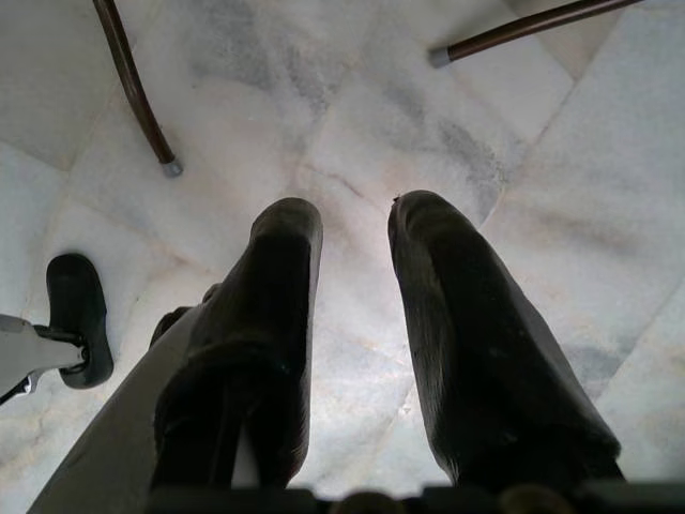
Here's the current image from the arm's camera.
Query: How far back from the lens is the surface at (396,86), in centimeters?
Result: roughly 63.8cm
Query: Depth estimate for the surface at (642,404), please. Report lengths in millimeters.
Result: roughly 714mm
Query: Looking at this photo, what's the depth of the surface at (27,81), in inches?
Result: roughly 23.9in
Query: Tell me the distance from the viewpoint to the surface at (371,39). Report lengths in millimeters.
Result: roughly 630mm
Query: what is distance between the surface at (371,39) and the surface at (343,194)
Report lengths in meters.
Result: roughly 0.231m
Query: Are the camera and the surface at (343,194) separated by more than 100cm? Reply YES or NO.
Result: NO
